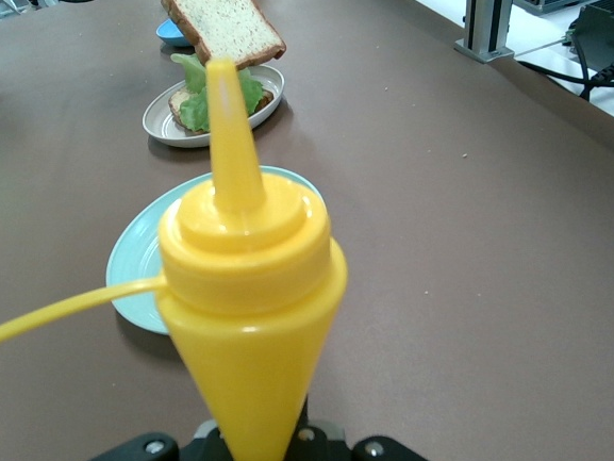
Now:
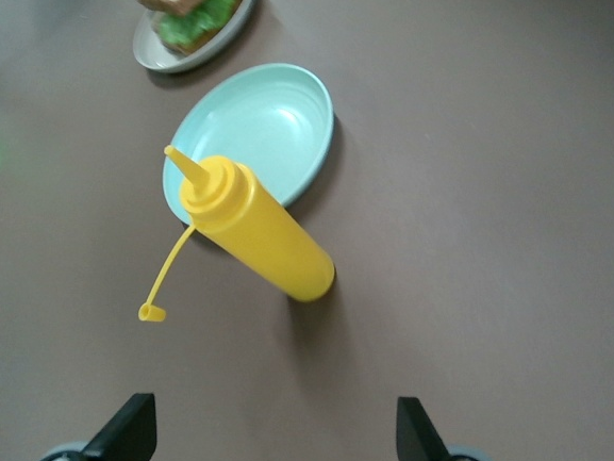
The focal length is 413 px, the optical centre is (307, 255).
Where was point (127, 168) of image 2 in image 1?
[83, 225]
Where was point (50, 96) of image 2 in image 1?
[42, 130]
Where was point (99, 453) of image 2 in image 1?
on the gripper
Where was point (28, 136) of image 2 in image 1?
out of view
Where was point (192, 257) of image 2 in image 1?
[108, 352]
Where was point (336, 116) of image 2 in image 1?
hidden
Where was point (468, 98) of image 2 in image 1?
[480, 265]
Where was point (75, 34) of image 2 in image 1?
[96, 86]
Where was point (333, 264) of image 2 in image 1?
hidden
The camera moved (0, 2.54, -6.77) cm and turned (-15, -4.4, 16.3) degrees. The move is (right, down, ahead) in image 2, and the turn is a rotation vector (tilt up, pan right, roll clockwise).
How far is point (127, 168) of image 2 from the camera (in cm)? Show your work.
In image 1: (83, 225)
Lens distortion: small
Corrected for the turn = (83, 225) rotated by (15, 4.4, -16.3) degrees = (101, 178)
Parallax in x = 101 − 127 = -26 px
Pixels from centre = 101 − 307 = -206 px
Depth = (focal length × move right − pixels from centre × move ahead) / parallax = (413 × 0 − (-206) × (-6.77)) / (-26) = (0 − 1394.62) / (-26) = -1394.62 / (-26) = 53.6 cm
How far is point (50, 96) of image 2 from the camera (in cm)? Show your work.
In image 1: (42, 130)
Lens distortion: small
Corrected for the turn = (42, 130) rotated by (15, 4.4, -16.3) degrees = (22, 94)
Parallax in x = 22 − 50 = -28 px
Pixels from centre = 22 − 307 = -285 px
Depth = (focal length × move right − pixels from centre × move ahead) / parallax = (413 × 0 − (-285) × (-6.77)) / (-28) = (0 − 1929.45) / (-28) = -1929.45 / (-28) = 68.9 cm
